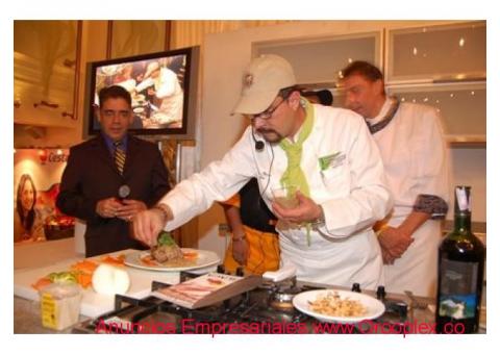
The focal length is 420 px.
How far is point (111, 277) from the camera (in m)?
1.158
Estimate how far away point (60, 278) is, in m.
1.083
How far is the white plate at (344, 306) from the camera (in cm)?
102.1
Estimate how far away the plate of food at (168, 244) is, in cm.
151.2
